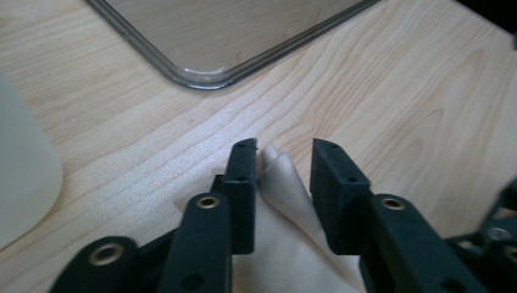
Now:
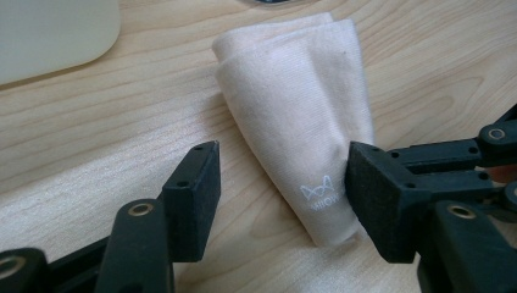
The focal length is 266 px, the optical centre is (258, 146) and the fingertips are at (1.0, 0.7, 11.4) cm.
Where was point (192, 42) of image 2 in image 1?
[148, 159]
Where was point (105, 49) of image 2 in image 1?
[52, 200]
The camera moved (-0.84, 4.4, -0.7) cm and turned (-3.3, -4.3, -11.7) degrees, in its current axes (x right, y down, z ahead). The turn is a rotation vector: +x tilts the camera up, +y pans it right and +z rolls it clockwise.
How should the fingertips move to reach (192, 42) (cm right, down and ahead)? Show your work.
Same point in image 1: (148, 159)
Lens distortion: small
Without the rotation = (148, 159) rotated by (3.3, 4.3, 11.7) degrees = (172, 124)
Parallax in y = 124 − 42 = 82 px
Pixels from centre = 124 − 146 = -22 px
Depth = (focal length × move down − pixels from centre × move ahead) / parallax = (266 × 4.4 − (-22) × (-0.7)) / 82 = (1170.4 − 15.4) / 82 = 1155 / 82 = 14.1 cm
Right of the camera = (x − centre x) × depth / focal length = (192 − 258) × 14.1 / 266 = -3.5 cm
Down from the camera = (y − centre y) × depth / focal length = (42 − 146) × 14.1 / 266 = -5.5 cm
Offset = (right, down, depth) − fingertips = (-3.5, -5.5, 14.1) − (1.0, 0.7, 11.4) = (-4.5, -6.2, 2.7) cm
Would the fingertips close on that exact spot? no
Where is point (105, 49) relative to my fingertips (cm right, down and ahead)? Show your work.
Same point in image 1: (52, 200)
Lens distortion: small
Without the rotation = (52, 200) rotated by (3.3, 4.3, 11.7) degrees = (78, 144)
Parallax in y = 144 − 49 = 95 px
Pixels from centre = 144 − 146 = -2 px
Depth = (focal length × move down − pixels from centre × move ahead) / parallax = (266 × 4.4 − (-2) × (-0.7)) / 95 = (1170.4 − 1.4) / 95 = 1169 / 95 = 12.3 cm
Right of the camera ≈ -7.2 cm
Down from the camera ≈ -4.6 cm
Offset = (right, down, depth) − fingertips = (-7.2, -4.6, 12.3) − (1.0, 0.7, 11.4) = (-8.2, -5.3, 0.9) cm
Would the fingertips close on that exact spot? no
